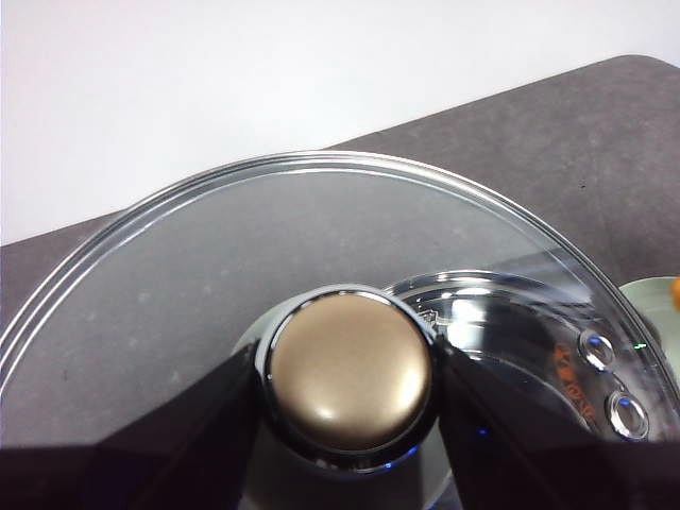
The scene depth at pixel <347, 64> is 73.9 cm.
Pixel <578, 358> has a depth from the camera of 17.5 cm.
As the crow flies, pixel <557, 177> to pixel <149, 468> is 72.1 cm.
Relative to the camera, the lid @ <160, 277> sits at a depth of 21.4 cm.
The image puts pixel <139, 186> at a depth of 73.1 cm.
